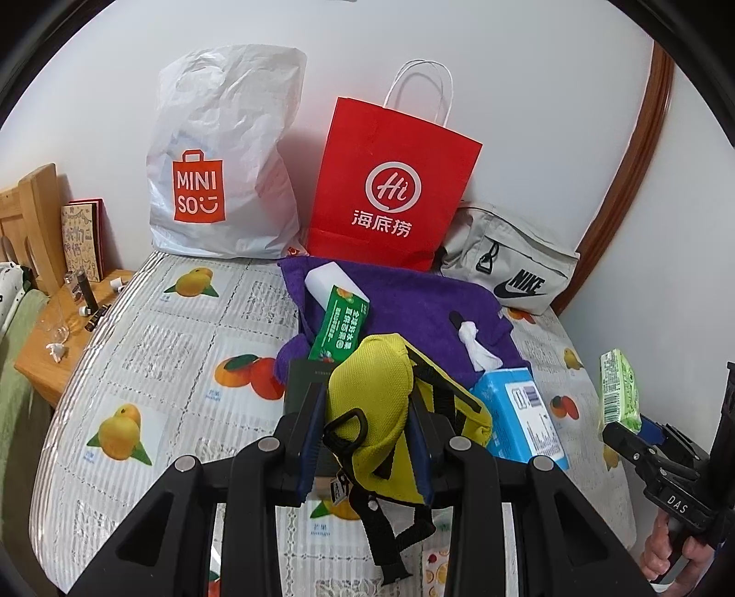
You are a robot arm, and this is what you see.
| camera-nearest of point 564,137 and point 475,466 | Point 475,466 |
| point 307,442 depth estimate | 78 millimeters |
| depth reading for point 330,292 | 362 millimeters |
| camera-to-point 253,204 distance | 329 millimeters |
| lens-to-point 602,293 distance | 574 millimeters |
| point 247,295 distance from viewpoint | 375 millimeters |
